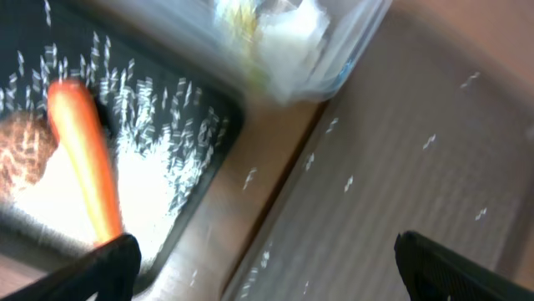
Looking at this photo, what's the depth of the carrot seen at (73,115)?
205 mm.
From the jaws, how far left or right is the carrot seen at (73,115)?
Left by 149 mm.
